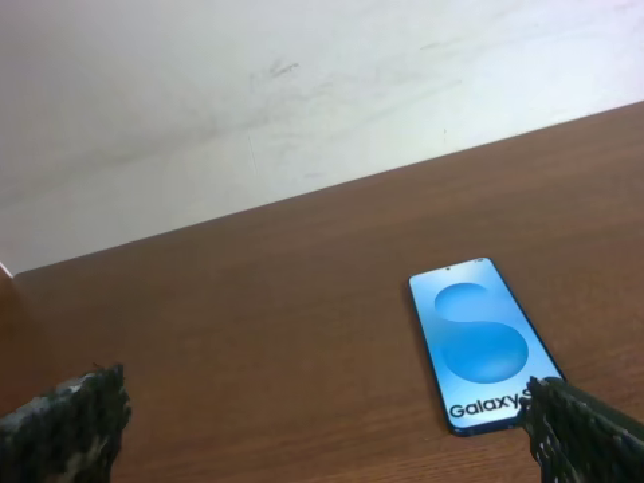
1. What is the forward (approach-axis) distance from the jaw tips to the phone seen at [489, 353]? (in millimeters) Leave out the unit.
161
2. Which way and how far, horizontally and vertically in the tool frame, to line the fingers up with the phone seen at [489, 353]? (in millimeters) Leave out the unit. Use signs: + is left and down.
[-106, 125]
